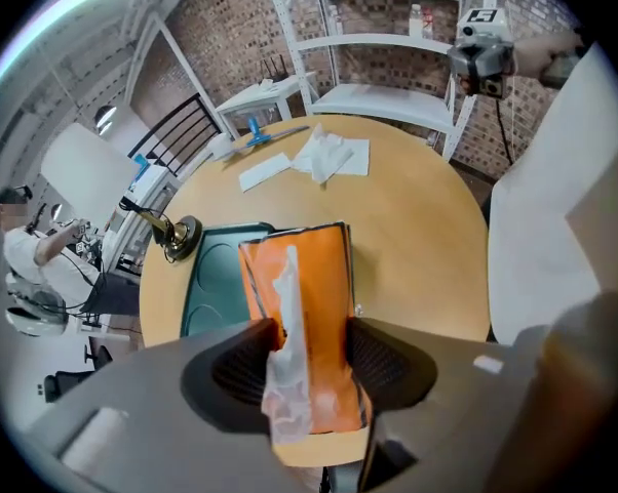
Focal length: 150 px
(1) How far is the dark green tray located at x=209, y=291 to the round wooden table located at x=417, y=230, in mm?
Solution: The vector from the dark green tray located at x=209, y=291 to the round wooden table located at x=417, y=230 has a length of 375 mm.
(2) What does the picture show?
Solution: A gripper holds a box with a tissue sticking out of it over a round wooden table with a tray and some papers on it, in a room with brick walls.
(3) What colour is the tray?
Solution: The tray is dark green.
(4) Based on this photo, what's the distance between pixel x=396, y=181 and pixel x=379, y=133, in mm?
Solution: The distance of pixel x=396, y=181 from pixel x=379, y=133 is about 213 mm.
